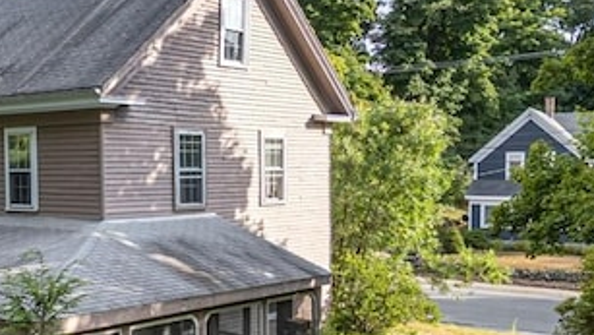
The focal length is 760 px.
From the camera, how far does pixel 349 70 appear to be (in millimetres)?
35003

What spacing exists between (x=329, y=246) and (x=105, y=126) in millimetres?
8091

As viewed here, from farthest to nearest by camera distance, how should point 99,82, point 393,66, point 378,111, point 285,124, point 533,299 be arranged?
point 393,66
point 533,299
point 378,111
point 285,124
point 99,82

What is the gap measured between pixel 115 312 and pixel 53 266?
1727 millimetres

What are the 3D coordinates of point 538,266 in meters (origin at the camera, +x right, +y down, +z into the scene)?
(10.28, 4.31, 35.01)

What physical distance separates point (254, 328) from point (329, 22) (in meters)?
30.6

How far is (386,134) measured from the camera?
21354mm

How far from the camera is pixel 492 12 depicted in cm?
5074

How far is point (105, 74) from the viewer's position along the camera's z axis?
13348 millimetres

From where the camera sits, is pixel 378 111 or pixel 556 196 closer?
pixel 556 196

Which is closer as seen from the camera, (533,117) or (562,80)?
(562,80)

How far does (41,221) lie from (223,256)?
3.56 metres

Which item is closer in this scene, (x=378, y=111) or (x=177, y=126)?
(x=177, y=126)

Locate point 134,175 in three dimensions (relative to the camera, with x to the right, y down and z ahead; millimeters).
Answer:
(-3023, 137, 13977)

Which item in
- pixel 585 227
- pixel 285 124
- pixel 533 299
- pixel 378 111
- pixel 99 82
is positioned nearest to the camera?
pixel 585 227

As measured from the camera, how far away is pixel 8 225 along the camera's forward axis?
14.3m

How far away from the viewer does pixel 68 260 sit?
461 inches

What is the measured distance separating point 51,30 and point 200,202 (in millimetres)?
5068

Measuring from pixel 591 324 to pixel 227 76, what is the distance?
9.45 m

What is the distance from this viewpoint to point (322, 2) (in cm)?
4206

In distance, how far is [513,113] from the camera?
52.4 metres

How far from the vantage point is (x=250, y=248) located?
578 inches

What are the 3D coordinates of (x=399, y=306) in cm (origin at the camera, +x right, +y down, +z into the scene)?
(259, 361, 2028)
